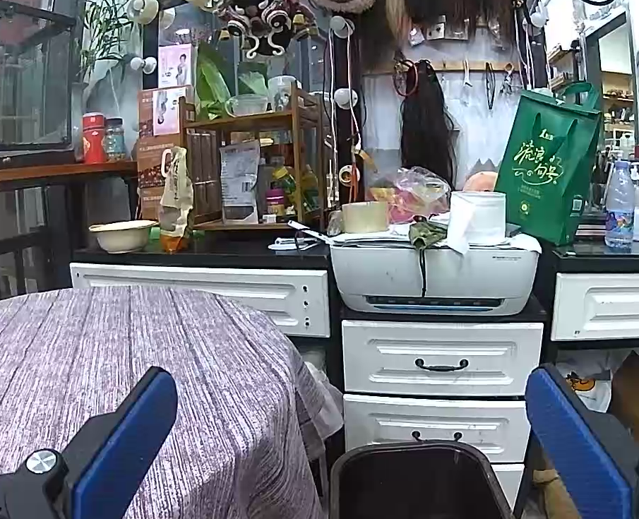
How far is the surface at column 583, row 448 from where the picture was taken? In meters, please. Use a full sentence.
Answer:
The surface at column 583, row 448 lies at roughly 0.074 metres from the camera.
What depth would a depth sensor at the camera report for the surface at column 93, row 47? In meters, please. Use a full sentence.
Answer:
The surface at column 93, row 47 has a depth from the camera of 1.365 metres.
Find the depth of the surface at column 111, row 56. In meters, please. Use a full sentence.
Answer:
The range from the camera to the surface at column 111, row 56 is 1.406 metres.
